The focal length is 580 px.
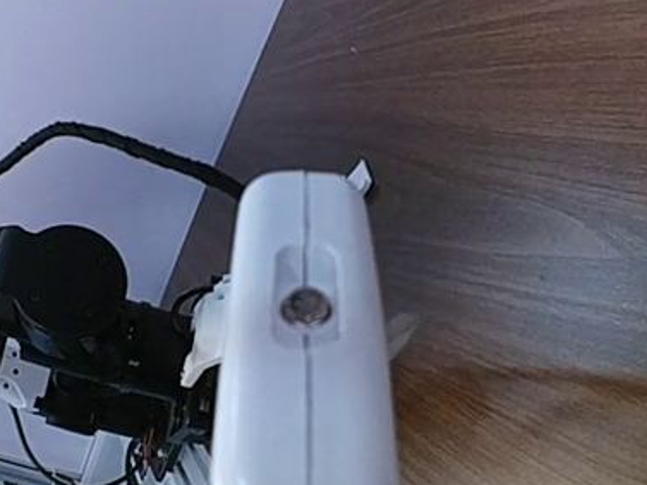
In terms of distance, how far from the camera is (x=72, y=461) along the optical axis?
0.820m

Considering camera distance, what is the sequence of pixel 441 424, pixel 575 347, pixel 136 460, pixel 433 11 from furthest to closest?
pixel 136 460, pixel 433 11, pixel 441 424, pixel 575 347

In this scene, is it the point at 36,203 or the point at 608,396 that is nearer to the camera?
the point at 608,396

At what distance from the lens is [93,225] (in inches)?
30.91

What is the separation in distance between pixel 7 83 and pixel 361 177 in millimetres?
539

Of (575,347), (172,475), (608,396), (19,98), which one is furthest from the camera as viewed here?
(19,98)

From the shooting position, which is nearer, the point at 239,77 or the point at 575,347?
the point at 575,347

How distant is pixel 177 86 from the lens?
0.790 meters

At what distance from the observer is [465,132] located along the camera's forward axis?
14.49 inches

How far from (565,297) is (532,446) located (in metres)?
0.073

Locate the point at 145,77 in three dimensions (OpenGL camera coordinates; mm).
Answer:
(-251, 229, -769)

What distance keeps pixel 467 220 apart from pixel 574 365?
0.398 feet

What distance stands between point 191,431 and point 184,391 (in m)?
0.027

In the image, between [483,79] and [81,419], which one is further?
[81,419]

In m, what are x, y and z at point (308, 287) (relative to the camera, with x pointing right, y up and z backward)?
(-0.002, -0.005, -0.067)

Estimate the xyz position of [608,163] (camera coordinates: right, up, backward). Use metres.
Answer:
(0.144, 0.036, -0.268)

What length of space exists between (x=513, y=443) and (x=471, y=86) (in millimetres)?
234

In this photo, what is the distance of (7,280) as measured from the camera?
246mm

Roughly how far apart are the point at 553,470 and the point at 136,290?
2.297ft

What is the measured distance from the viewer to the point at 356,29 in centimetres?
55.5

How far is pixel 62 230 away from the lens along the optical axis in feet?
0.871

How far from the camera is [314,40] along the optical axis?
25.09 inches

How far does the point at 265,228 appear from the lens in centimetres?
7.1
